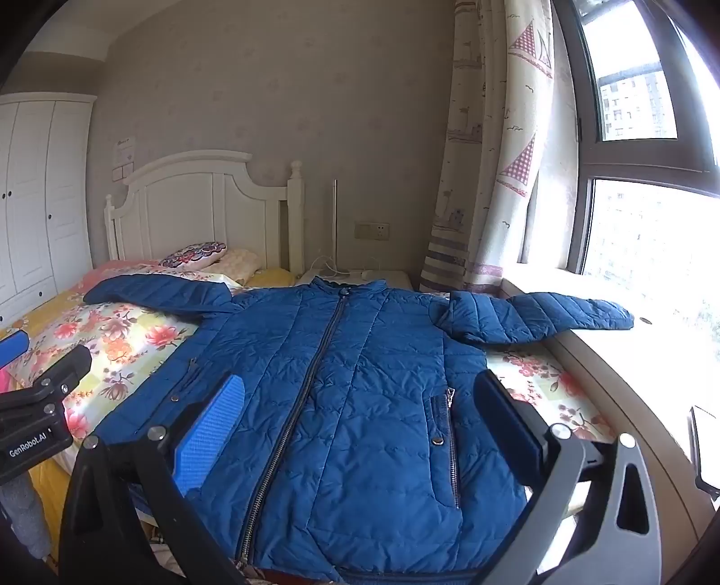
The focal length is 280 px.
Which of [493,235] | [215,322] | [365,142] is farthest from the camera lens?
[365,142]

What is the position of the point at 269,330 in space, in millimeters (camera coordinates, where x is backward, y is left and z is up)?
(-506, 170, -65)

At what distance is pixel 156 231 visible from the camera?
136.5 cm

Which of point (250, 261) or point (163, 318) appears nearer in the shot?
point (163, 318)

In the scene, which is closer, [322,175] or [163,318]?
[163,318]

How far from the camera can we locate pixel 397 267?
4.740 feet

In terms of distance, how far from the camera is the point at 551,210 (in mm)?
809

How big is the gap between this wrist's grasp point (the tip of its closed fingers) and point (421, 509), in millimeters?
173

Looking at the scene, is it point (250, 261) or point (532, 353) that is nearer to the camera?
point (532, 353)

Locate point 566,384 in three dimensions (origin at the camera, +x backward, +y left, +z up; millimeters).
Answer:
(-361, -356, -151)

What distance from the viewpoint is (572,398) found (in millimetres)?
327

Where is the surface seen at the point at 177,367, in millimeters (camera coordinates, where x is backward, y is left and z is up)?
(-368, 293, -115)

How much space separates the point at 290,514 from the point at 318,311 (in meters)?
0.433

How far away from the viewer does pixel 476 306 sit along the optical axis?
0.525 m

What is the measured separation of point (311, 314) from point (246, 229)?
101.0 centimetres

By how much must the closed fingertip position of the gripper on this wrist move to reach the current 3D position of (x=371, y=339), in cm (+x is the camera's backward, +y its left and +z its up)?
(-34.8, -2.0, -3.8)

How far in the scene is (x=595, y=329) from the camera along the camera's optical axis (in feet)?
1.299

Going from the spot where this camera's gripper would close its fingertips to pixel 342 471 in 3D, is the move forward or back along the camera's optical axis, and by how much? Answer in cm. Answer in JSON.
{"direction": "forward", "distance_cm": 9.5}

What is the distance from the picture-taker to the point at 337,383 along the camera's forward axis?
35.9 centimetres

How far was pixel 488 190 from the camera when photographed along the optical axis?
64.1 centimetres

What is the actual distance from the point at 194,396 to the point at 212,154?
1.383m

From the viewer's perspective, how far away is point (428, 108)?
1133mm

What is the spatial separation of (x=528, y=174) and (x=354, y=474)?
2.374 ft

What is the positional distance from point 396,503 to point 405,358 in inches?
9.39

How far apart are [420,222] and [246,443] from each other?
1.304m

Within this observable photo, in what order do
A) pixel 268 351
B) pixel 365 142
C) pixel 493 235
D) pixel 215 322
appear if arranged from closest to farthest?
pixel 268 351 < pixel 215 322 < pixel 493 235 < pixel 365 142

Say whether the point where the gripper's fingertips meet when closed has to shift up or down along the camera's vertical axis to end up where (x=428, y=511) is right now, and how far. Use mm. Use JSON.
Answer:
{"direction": "down", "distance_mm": 156}
